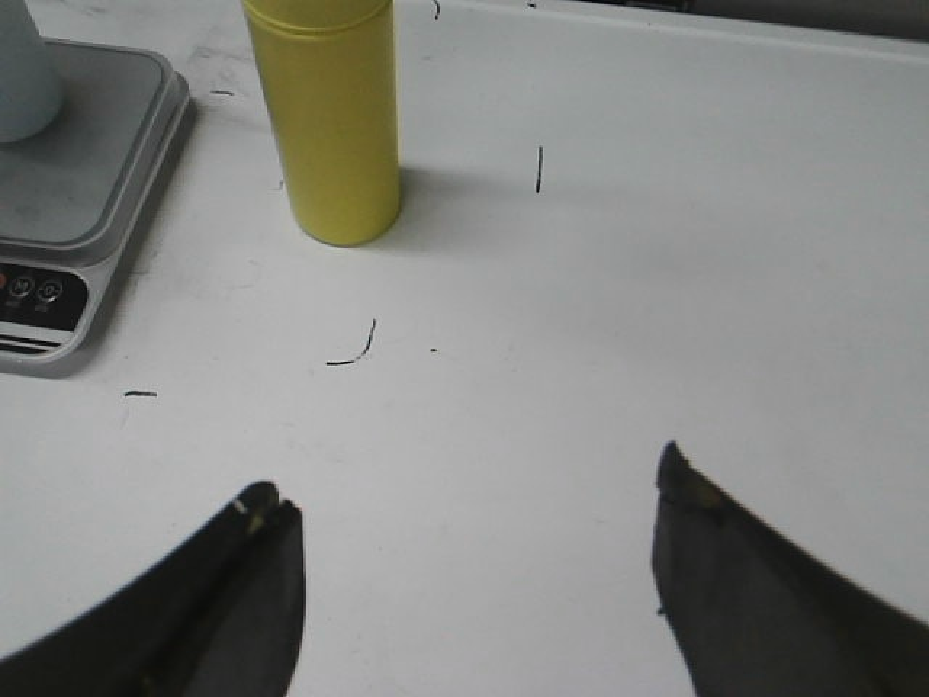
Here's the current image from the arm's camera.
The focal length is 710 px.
[request] Which half of the photo should I crop off to keep the part of the scale at [79, 180], right or left?
[reply] right
[request] The scale at [79, 180] lands on which side, left or right, if the image is flipped top-to-bottom?
[reply] left
